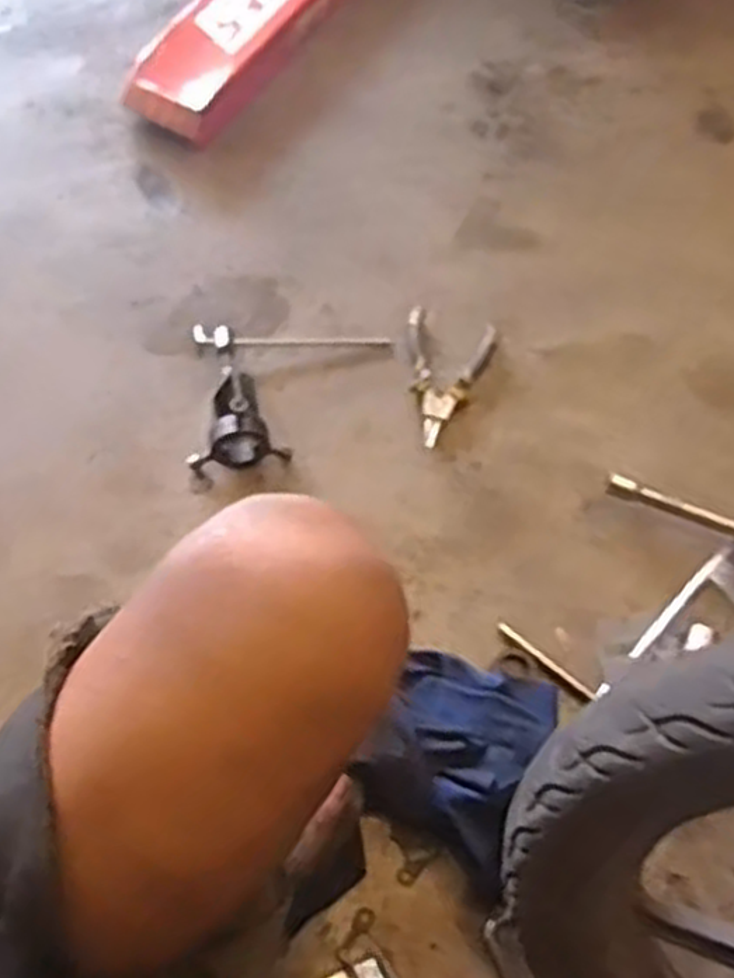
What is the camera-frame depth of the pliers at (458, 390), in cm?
96.3
